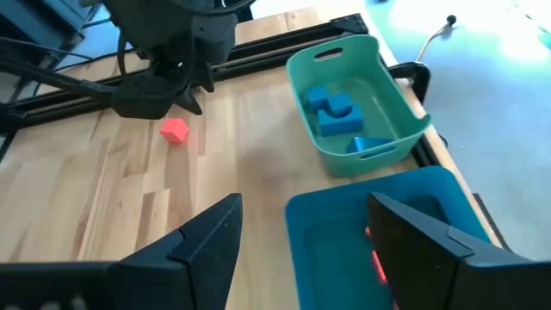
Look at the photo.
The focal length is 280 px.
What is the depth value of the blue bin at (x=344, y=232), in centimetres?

~34.9 centimetres

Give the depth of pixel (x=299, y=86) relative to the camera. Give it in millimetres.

~456 millimetres

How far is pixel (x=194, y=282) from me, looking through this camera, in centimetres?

~6.3 centimetres

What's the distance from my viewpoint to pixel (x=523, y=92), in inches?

~55.6 inches

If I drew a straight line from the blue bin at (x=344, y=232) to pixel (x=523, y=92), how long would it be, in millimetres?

~1627 millimetres

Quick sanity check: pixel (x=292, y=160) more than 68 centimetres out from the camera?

no

